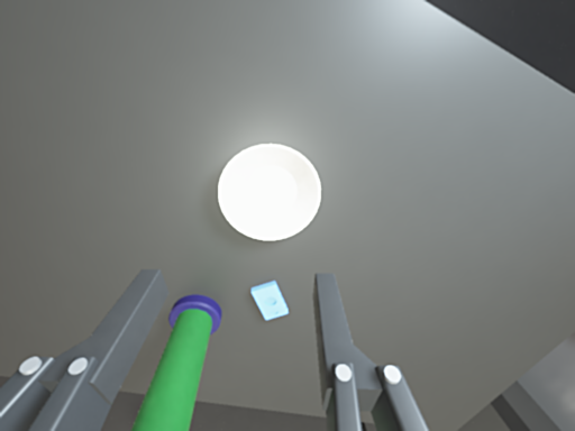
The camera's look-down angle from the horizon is 64 degrees.
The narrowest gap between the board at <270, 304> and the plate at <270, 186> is 0.10 m.
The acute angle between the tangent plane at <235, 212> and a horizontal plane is 32 degrees.
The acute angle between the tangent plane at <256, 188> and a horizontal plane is 0 degrees.
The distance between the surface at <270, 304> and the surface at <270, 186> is 0.23 m.
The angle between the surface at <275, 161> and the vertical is 61 degrees.
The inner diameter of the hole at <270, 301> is 0.02 m.
